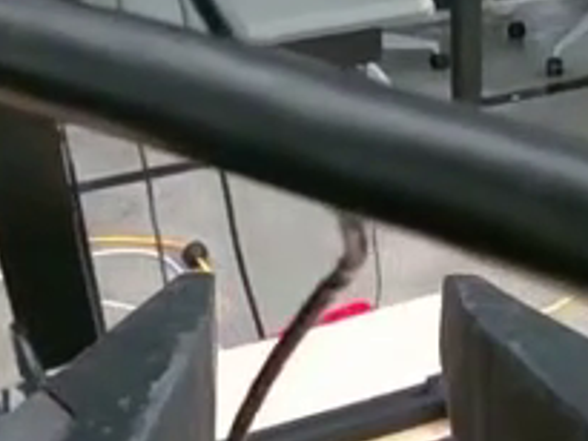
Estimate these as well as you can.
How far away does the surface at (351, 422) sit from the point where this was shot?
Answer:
Its depth is about 64.7 cm.
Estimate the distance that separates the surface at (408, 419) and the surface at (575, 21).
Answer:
Close to 286.1 cm.
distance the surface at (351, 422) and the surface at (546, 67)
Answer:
Somewhere around 273.4 cm.
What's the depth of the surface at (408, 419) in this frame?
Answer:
I'd estimate 65.2 cm.
